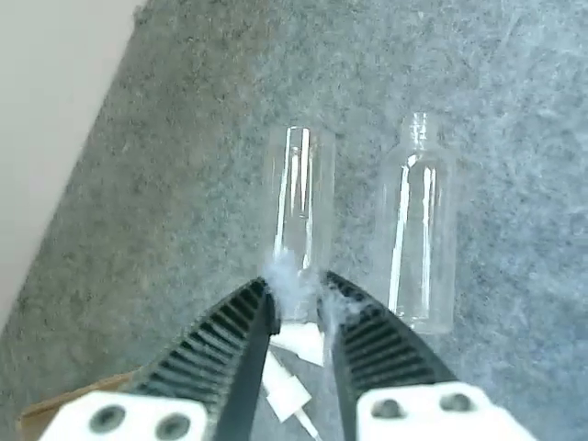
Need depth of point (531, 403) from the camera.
21.0 centimeters
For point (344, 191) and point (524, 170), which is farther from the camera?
Point (344, 191)
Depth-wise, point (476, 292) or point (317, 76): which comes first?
Point (476, 292)
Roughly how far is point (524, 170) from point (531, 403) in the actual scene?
11.9 centimeters
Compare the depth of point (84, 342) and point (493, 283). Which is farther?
Point (84, 342)
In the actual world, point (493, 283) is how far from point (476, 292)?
1.0 centimeters
